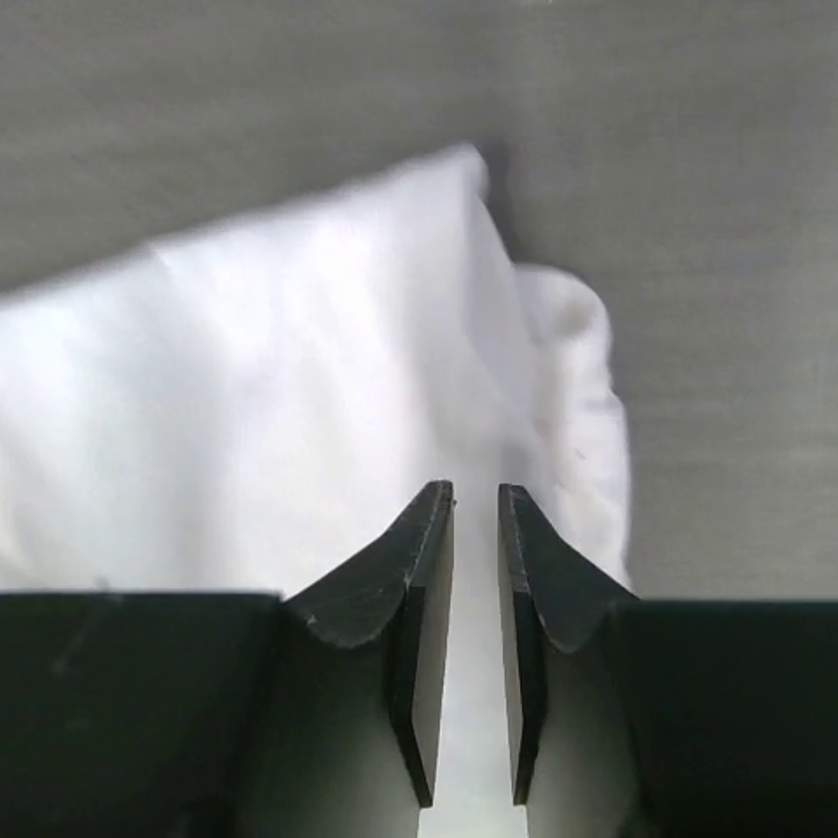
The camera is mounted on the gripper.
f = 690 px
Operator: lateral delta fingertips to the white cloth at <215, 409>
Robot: Maybe 7.8 cm to the left.
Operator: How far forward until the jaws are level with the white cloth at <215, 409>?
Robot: Looks like 5.1 cm.
